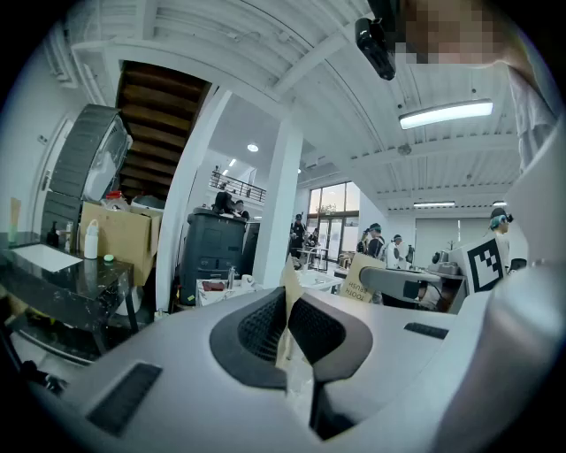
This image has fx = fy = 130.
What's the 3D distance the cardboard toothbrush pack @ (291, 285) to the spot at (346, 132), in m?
2.467m
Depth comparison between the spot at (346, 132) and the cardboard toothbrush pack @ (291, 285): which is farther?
the spot at (346, 132)
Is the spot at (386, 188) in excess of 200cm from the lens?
yep
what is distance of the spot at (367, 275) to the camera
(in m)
0.157m
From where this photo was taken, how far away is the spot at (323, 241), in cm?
710.9cm
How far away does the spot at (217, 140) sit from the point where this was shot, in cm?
523.7cm
